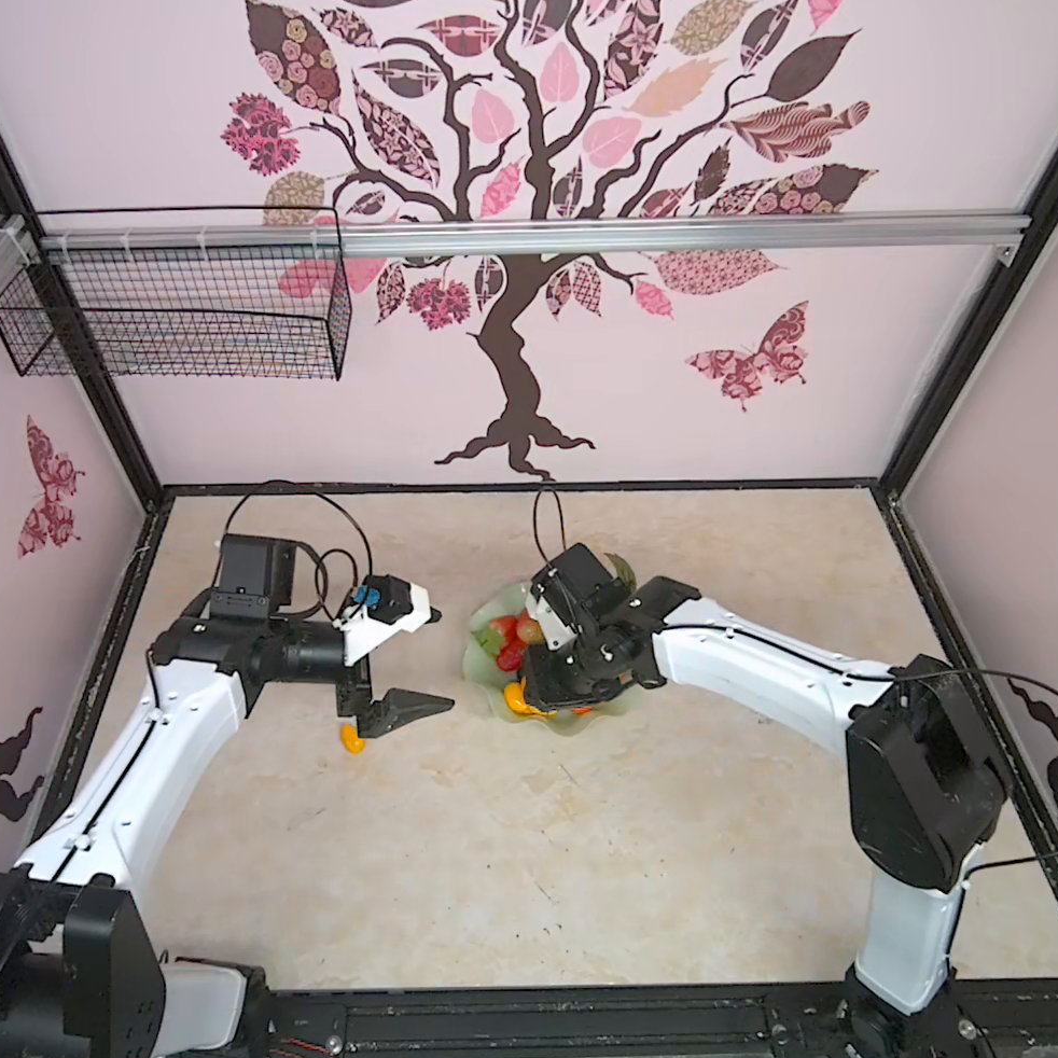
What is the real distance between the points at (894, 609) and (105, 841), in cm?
102.4
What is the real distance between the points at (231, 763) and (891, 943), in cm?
71.1
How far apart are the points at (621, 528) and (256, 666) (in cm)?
71.4
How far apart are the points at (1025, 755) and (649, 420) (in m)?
0.67
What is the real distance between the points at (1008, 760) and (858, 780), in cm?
65.8
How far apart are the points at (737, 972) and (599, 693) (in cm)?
32.4
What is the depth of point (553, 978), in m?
0.79
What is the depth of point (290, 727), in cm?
97.3
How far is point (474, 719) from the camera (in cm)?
97.9
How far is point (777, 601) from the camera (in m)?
1.11
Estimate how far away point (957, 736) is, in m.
0.51
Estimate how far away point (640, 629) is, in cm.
64.0
